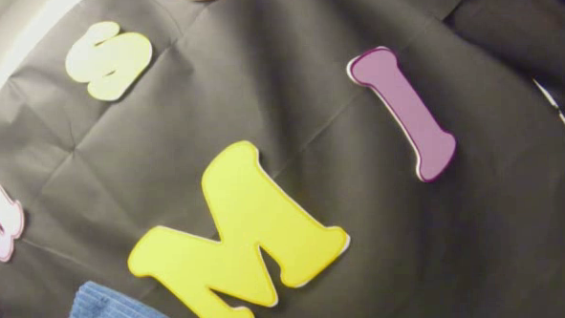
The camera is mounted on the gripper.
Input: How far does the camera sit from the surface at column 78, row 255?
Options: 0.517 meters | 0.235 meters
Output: 0.517 meters
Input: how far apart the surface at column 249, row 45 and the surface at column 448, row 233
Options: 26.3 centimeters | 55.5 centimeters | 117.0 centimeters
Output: 55.5 centimeters
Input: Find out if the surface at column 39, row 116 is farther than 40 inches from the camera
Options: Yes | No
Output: No
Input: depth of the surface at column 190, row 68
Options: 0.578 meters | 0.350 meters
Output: 0.578 meters
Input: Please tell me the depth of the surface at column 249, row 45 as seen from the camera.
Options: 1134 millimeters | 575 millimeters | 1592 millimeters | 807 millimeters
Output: 575 millimeters
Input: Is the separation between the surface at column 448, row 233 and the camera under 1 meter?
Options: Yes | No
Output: Yes
